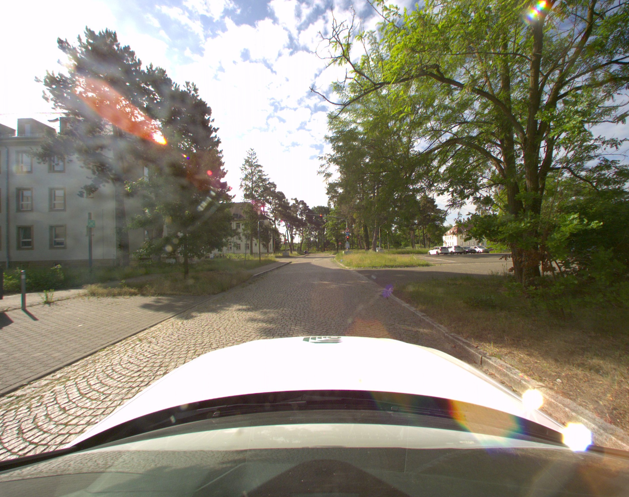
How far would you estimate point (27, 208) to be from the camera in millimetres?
22754

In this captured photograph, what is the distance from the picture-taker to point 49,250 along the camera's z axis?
21.6 metres

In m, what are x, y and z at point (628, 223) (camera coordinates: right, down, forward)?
(6.40, -0.48, 4.87)

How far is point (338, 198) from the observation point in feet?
31.4

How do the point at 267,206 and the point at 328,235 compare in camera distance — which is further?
the point at 328,235

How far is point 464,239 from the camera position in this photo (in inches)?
178

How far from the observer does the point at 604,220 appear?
5.08 m

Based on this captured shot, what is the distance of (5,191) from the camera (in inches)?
855

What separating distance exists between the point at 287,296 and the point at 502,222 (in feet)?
19.5

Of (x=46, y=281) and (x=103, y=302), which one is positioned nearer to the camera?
(x=103, y=302)

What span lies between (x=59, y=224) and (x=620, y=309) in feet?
113

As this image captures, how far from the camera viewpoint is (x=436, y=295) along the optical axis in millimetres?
5979

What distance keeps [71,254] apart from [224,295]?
908 inches

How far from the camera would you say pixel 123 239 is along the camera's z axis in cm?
1901

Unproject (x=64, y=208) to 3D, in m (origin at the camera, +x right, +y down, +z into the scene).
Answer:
(-24.80, -3.70, 22.91)

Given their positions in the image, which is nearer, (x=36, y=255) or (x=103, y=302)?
(x=103, y=302)

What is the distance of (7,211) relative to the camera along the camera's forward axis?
2159cm

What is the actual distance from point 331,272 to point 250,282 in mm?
5553

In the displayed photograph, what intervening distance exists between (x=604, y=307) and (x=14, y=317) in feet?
44.9

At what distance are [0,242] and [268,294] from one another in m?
31.0

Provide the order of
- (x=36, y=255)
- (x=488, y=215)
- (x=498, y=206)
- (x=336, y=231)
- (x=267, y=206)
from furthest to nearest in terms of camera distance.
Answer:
(x=336, y=231), (x=267, y=206), (x=36, y=255), (x=488, y=215), (x=498, y=206)

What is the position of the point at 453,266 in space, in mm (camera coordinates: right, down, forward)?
(9942, 1406, 17403)

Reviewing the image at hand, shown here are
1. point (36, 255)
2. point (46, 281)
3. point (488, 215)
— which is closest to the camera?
point (488, 215)
